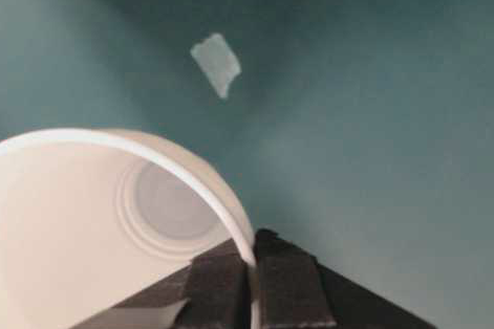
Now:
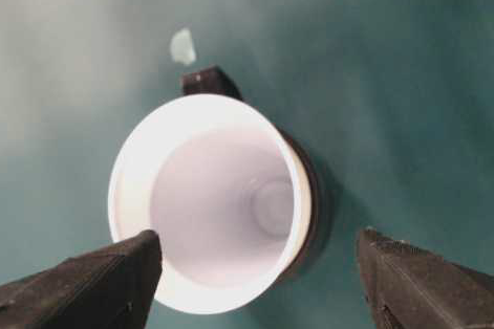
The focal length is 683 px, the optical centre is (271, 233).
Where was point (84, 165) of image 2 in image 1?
out of view
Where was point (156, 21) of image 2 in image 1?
out of view
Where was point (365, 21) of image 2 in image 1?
out of view
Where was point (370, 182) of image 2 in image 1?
out of view
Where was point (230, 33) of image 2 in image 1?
out of view
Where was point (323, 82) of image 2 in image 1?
out of view
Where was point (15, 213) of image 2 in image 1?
out of view
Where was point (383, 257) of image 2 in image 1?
on the gripper
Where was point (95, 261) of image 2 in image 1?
on the gripper
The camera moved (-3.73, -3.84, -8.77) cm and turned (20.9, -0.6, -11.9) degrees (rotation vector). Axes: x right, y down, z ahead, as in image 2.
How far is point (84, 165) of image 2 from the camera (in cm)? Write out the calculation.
Same point in image 1: out of view, so can't triangulate
Estimated depth ≈ 36.2 cm
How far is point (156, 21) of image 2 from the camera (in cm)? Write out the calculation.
Same point in image 1: out of view, so can't triangulate
Estimated depth ≈ 35.7 cm
